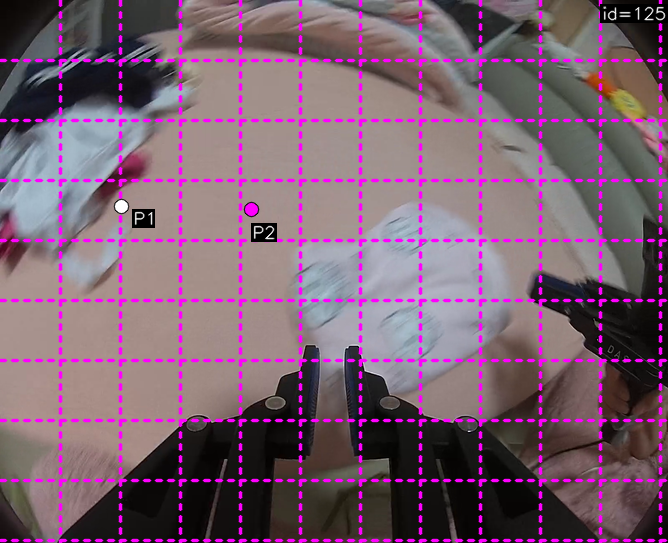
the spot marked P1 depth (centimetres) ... 19.8
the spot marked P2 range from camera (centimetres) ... 24.8
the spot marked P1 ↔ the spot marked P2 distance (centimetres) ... 15.2
